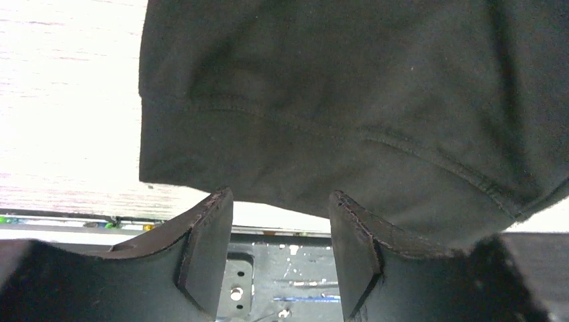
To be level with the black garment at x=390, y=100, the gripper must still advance 74 millimetres.
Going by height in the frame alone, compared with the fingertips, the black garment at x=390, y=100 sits higher.
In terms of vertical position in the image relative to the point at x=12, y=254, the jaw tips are further up.
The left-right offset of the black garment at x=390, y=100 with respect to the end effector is 73 millimetres to the right.
